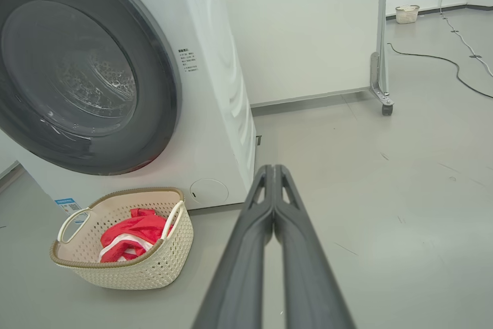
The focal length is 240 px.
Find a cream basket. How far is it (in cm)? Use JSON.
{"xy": [148, 272], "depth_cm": 46.7}
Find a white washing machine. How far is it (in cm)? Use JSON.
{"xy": [95, 54], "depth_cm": 45.6}
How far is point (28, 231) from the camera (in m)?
0.784
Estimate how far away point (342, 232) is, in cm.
55.8
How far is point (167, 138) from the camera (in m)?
0.501
